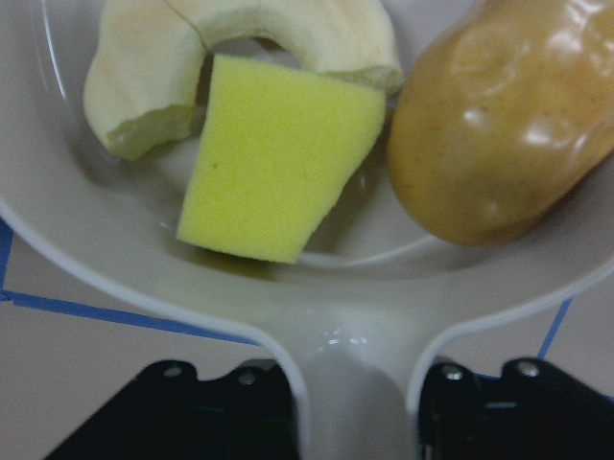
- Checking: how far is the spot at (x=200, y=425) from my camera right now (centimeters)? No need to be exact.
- Around 9cm
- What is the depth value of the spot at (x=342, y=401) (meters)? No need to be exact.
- Around 0.11m
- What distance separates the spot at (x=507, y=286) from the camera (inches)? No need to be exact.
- Around 6in
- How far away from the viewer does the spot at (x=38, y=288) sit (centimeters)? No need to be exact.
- Around 31cm
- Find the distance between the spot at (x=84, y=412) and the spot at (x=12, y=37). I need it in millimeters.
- Around 282mm
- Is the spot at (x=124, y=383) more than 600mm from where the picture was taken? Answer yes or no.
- No
